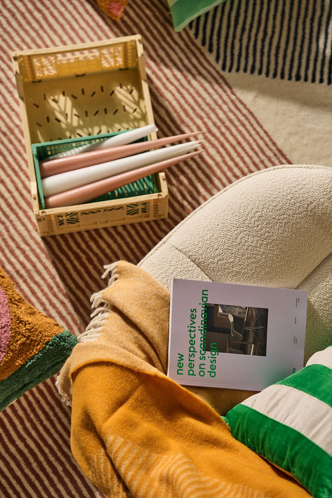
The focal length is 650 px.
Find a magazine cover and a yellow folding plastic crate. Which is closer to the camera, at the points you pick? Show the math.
Magazine cover: pixel (235, 334), depth ≈ 109.8 cm
Yellow folding plastic crate: pixel (86, 112), depth ≈ 135.9 cm
Depths: 109.8 < 135.9
Answer: magazine cover
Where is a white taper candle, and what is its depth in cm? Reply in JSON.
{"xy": [111, 168], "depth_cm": 123.3}
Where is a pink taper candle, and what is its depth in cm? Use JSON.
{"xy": [103, 155], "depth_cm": 124.7}
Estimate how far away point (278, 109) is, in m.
1.461
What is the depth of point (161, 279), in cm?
110.6
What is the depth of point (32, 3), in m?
1.456
